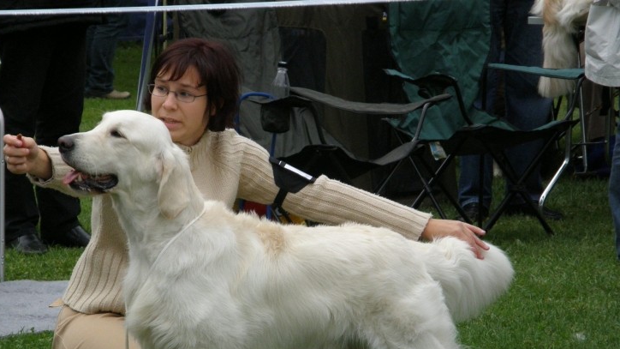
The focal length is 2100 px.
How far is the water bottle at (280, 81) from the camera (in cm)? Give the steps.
Endpoints: (279, 61), (283, 98)
Physical span ≈ 23.7 cm
Span in the image = √((283 − 279)² + (98 − 61)²) = 37 px
Distance = focal length × physical span ÷ span in the image = 2100 × 23.7 ÷ 37 = 1345.1 cm
